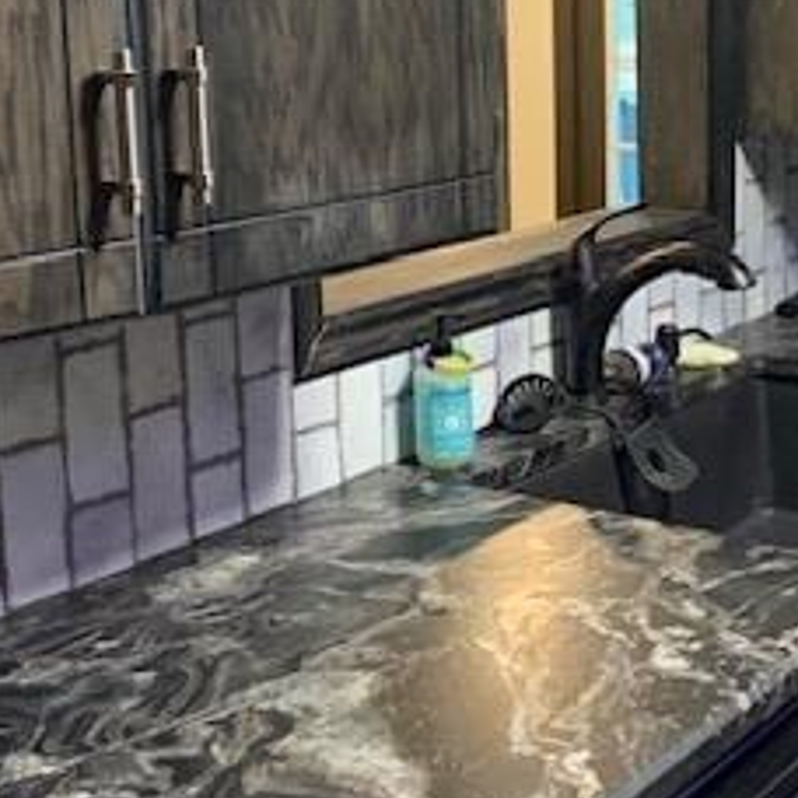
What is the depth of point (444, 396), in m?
1.93
